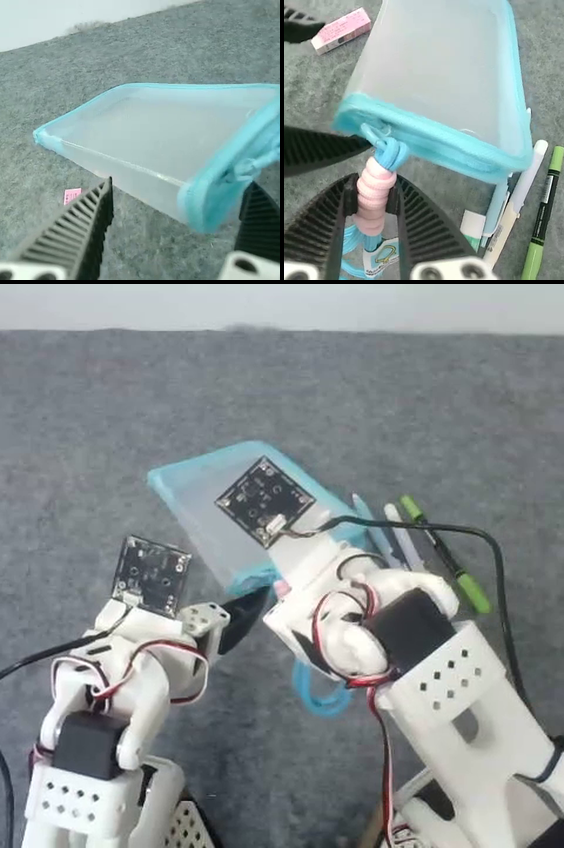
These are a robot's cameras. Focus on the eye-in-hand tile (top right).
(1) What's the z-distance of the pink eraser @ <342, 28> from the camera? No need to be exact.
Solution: about 0.25 meters
